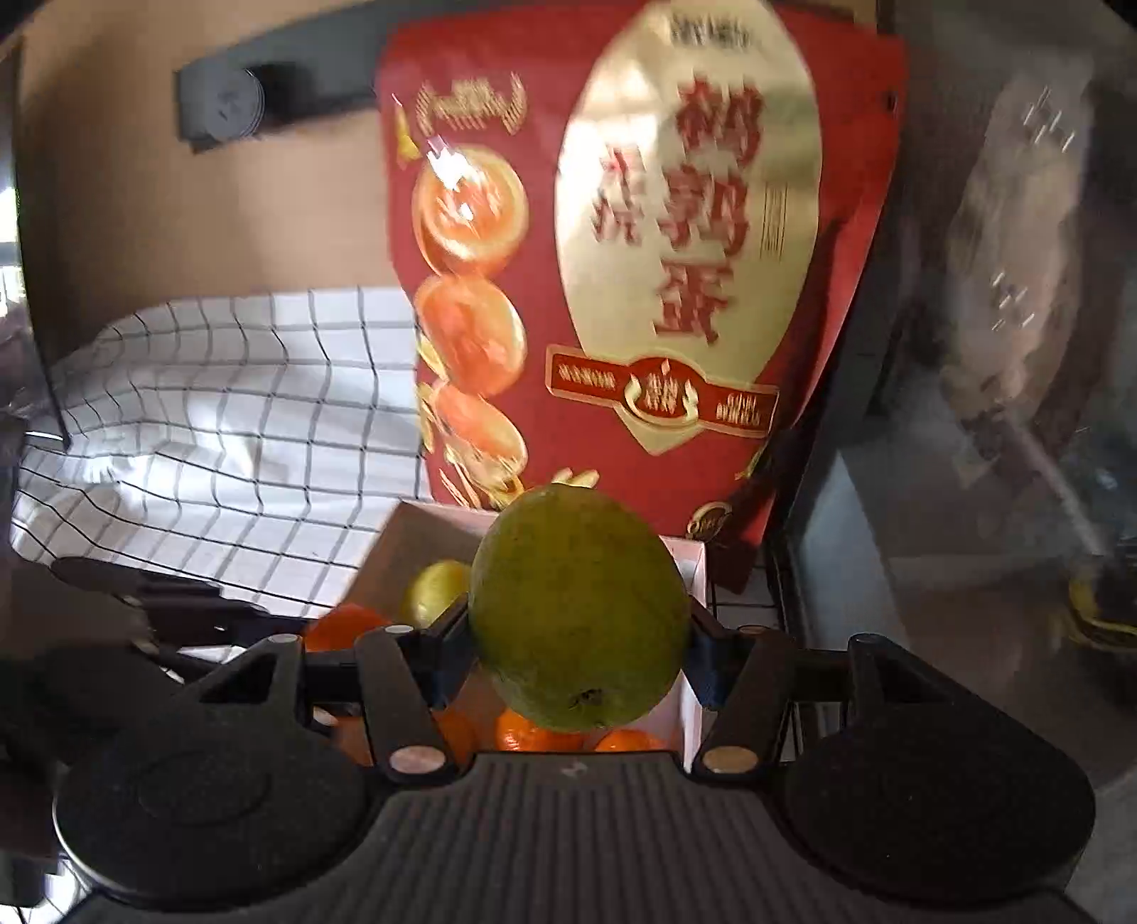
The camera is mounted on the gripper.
Q: need width of the yellow-green fruit at 578,598
Answer in a sentence.
A: The yellow-green fruit at 578,598 is approximately 46 millimetres in width.
Q: Depth check: which is nearer the camera, the yellow-green fruit at 578,598 or the box at 420,534? Answer in a sentence.
A: Depth-wise, of the yellow-green fruit at 578,598 and the box at 420,534, the nearer is the yellow-green fruit.
